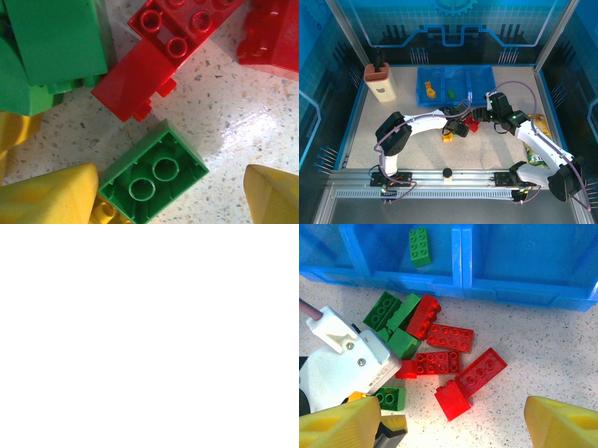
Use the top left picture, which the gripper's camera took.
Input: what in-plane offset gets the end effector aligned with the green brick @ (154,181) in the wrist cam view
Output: left: 0.3 inches, down: 0.5 inches
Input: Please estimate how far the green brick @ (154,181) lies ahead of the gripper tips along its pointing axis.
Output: 0.3 inches
